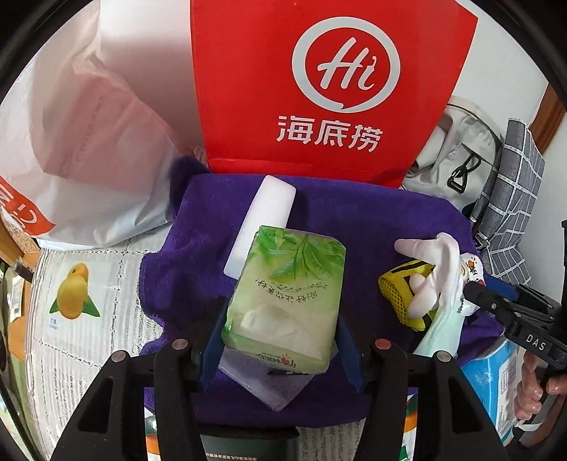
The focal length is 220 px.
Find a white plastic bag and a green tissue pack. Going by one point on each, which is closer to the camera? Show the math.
White plastic bag: at (101, 197), depth ~ 12.2 cm
Green tissue pack: at (282, 312), depth ~ 9.8 cm
Depths: 9.8 < 12.2
Closer to the camera: green tissue pack
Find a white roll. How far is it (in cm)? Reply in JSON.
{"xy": [272, 202], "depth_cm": 16.4}
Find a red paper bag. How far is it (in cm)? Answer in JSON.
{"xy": [321, 88], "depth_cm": 13.0}
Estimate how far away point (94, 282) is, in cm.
16.3
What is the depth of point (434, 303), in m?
0.146
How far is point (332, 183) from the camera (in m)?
0.212
